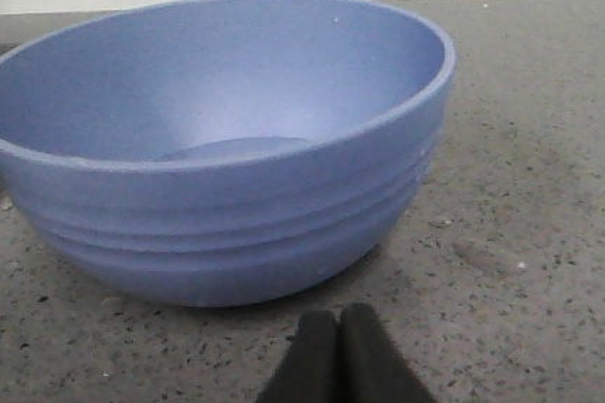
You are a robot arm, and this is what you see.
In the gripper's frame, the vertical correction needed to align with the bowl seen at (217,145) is 2.2 centimeters down.
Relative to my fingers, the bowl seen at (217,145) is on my left.
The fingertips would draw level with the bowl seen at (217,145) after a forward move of 18.0 centimeters.
